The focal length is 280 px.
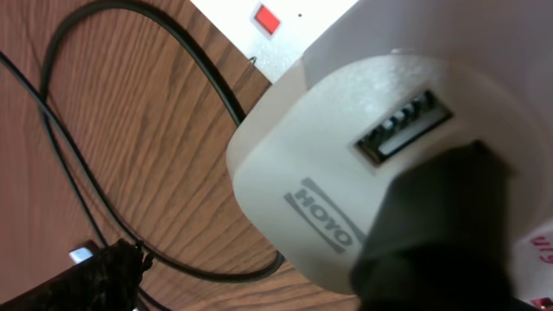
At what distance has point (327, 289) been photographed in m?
0.063

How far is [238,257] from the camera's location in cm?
18.1

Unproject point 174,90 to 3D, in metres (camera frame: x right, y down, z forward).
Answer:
(-0.050, -0.032, 0.141)

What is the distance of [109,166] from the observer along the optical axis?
0.209m

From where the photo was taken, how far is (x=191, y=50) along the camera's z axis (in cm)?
12.1

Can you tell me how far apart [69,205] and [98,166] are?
10.8 centimetres

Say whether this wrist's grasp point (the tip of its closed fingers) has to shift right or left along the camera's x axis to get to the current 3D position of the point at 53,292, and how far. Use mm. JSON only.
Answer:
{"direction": "left", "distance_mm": 47}

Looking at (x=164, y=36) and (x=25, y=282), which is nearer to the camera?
(x=164, y=36)

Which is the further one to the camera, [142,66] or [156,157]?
[156,157]

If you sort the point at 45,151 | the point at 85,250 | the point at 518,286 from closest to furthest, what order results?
the point at 518,286, the point at 45,151, the point at 85,250

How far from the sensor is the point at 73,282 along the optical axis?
64 millimetres

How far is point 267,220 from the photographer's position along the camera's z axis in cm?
6.2

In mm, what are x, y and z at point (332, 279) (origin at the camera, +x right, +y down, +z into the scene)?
(13, 27, 61)

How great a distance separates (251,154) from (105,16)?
0.452 feet

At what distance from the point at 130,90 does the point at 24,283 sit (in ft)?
2.626

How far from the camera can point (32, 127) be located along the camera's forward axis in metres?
0.243

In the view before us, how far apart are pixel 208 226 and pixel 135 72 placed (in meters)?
0.101

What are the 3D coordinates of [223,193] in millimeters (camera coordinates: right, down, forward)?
(-29, 23, 159)

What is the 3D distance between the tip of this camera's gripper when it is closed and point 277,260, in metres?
0.071

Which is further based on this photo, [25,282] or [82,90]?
[25,282]

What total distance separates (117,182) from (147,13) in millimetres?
138

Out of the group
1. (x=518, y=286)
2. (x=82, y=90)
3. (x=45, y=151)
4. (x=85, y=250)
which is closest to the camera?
(x=518, y=286)

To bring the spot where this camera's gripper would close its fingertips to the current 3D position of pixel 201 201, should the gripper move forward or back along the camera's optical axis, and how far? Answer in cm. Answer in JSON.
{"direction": "forward", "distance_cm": 7.8}

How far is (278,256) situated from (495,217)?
0.432 feet

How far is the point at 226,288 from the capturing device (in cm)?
20.8

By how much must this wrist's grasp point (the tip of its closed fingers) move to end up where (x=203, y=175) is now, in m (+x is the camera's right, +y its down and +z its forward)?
(-0.040, -0.022, 0.066)

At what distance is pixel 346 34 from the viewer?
4.1cm
